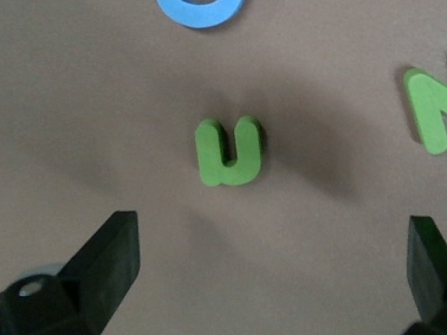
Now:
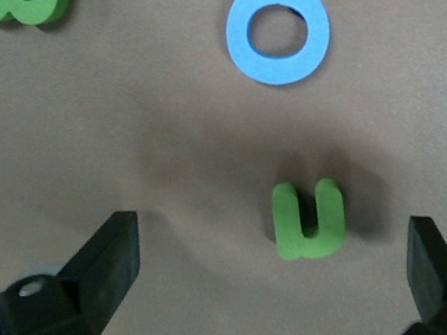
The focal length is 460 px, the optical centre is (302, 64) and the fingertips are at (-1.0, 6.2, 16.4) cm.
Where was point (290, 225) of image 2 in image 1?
[212, 156]
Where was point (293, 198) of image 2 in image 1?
[216, 132]
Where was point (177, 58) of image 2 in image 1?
[113, 2]
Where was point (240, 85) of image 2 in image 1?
[169, 29]
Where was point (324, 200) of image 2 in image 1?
[243, 135]
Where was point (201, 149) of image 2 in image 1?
[134, 86]
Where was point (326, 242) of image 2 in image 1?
[244, 171]
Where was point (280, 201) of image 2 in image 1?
[204, 135]
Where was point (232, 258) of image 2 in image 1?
[162, 184]
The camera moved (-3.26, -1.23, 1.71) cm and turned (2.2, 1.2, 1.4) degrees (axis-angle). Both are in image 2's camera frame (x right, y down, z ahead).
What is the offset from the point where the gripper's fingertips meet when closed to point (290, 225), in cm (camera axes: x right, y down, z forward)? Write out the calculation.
Match in image 1: (212, 156)
Lens distortion: small
Corrected for the turn = (212, 156) rotated by (-2.2, -1.2, -1.4) degrees = (204, 177)
Parallax in x = 204 - 290 = -86 px
Pixels from centre = 204 - 302 = -98 px
Depth = (focal length * move right - pixels from centre * move ahead) / parallax = (460 * (-3.26) - (-98) * 1.71) / (-86) = (-1499.6 - (-167.58)) / (-86) = -1332.02 / (-86) = 15.5 cm
Right of the camera = (x - centre x) * depth / focal length = (290 - 302) * 15.5 / 460 = -0.4 cm
Down from the camera = (y - centre y) * depth / focal length = (225 - 64) * 15.5 / 460 = 5.4 cm
Offset = (right, down, depth) - fingertips = (-0.4, 5.4, 15.5) - (-1.0, 6.2, 16.4) = (0.6, -0.8, -0.9) cm
Would closing now pinch that exact spot? yes
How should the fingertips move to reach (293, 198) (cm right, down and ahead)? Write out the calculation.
Match in image 1: (216, 132)
Lens distortion: small
Corrected for the turn = (216, 132) rotated by (-2.2, -1.2, -1.4) degrees = (207, 153)
Parallax in x = 207 - 293 = -86 px
Pixels from centre = 207 - 302 = -95 px
Depth = (focal length * move right - pixels from centre * move ahead) / parallax = (460 * (-3.26) - (-95) * 1.71) / (-86) = (-1499.6 - (-162.45)) / (-86) = -1337.15 / (-86) = 15.5 cm
Right of the camera = (x - centre x) * depth / focal length = (293 - 302) * 15.5 / 460 = -0.3 cm
Down from the camera = (y - centre y) * depth / focal length = (198 - 64) * 15.5 / 460 = 4.5 cm
Offset = (right, down, depth) - fingertips = (-0.3, 4.5, 15.5) - (-1.0, 6.2, 16.4) = (0.7, -1.7, -0.9) cm
Would closing now pinch that exact spot? maybe
